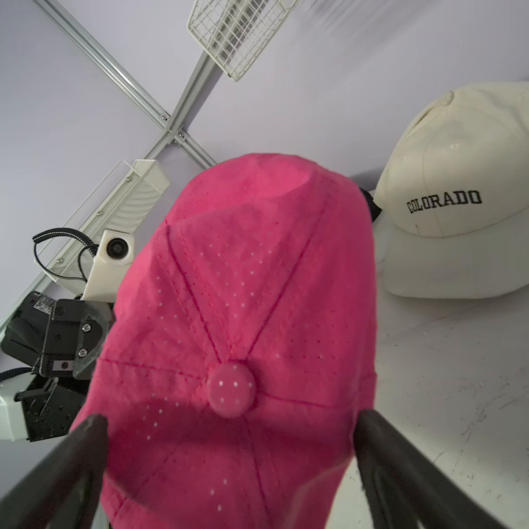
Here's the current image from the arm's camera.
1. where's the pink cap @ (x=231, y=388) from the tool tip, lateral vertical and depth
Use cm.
Right: 0.0 centimeters, then up: 1.9 centimeters, then back: 0.2 centimeters
